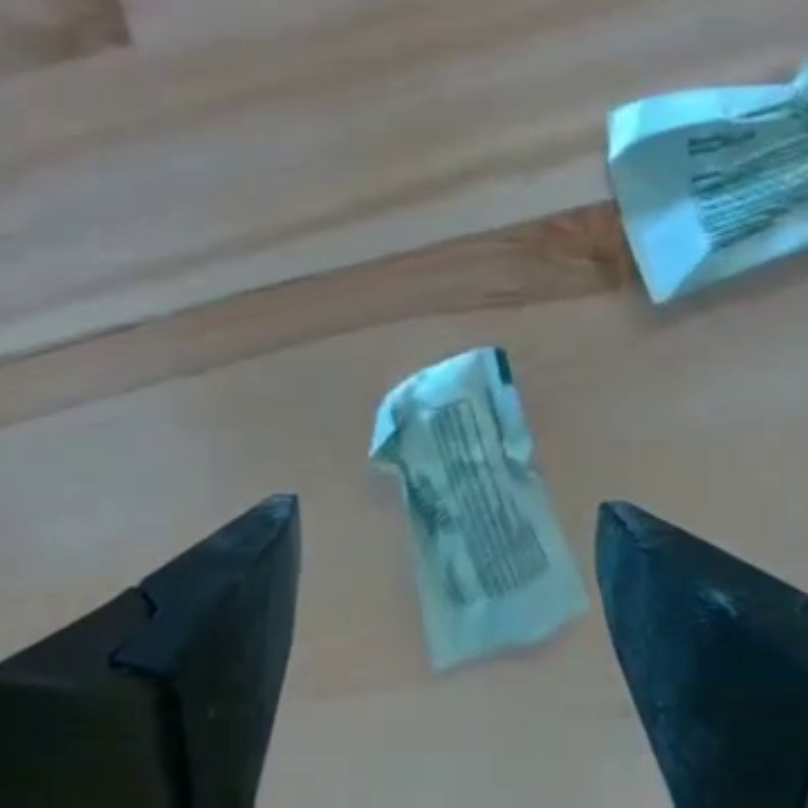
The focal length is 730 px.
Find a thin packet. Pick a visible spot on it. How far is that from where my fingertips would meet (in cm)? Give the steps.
Where the fingertips would meet: pixel (458, 538), depth ≈ 11.0 cm
Thin packet: pixel (499, 575), depth ≈ 14.7 cm
Forward = object depth - fingertip depth = 14.7 - 11.0 = 3.7 cm
Right of the fingertips ≈ 1.2 cm
Down from the fingertips ≈ 1.4 cm
Total distance = √(forward² + right² + down²) = √(3.7² + 1.2² + 1.4²) = 4.1 cm
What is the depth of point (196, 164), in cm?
12.6
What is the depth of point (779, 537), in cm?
14.5
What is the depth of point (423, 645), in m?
0.15
